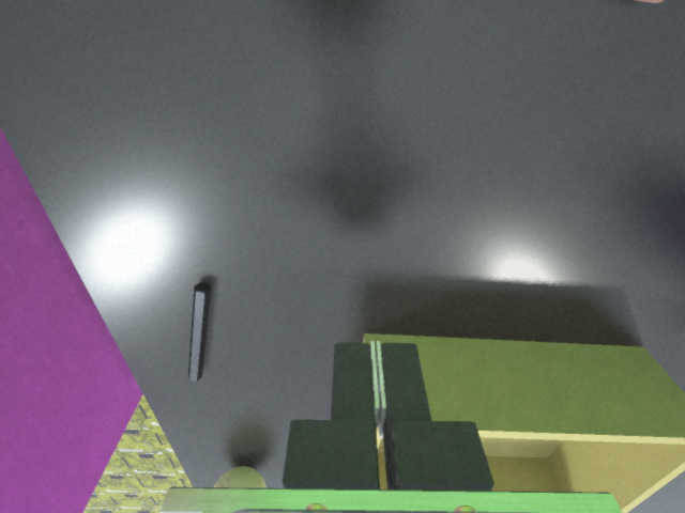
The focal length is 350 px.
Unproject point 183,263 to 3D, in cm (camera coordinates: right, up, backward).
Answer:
(-7.7, -0.3, -17.1)

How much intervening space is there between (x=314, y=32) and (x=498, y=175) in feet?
0.29

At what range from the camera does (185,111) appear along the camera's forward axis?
13.1 cm

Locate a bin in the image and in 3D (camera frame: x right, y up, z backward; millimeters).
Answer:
(558,409), at (104, -74, -170)

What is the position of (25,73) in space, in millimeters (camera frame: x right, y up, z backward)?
(-111, 64, -123)

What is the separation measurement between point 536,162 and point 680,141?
2.14 inches

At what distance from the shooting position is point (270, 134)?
13.6 cm

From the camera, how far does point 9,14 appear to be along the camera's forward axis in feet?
0.37

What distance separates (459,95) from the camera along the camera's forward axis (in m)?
0.13

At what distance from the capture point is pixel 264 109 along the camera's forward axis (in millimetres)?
131

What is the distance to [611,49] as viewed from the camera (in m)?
0.12

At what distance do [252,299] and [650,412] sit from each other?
0.20 m

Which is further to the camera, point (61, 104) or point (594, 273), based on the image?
point (594, 273)

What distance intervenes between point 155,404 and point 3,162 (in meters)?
0.42

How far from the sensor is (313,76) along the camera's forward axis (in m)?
0.12

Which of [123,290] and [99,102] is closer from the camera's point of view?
[99,102]

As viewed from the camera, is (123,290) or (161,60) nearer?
(161,60)

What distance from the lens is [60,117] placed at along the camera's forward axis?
132mm
